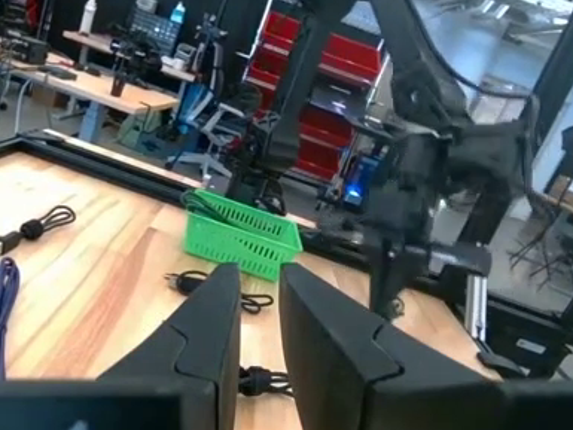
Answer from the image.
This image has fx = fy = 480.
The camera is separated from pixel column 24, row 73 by 172.1 cm.
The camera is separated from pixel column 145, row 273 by 51.6 cm.
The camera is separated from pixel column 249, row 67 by 427.1 cm.
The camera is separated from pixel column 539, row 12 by 495.8 cm.
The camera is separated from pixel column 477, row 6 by 493.1 cm.
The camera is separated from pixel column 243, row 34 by 447.8 cm.
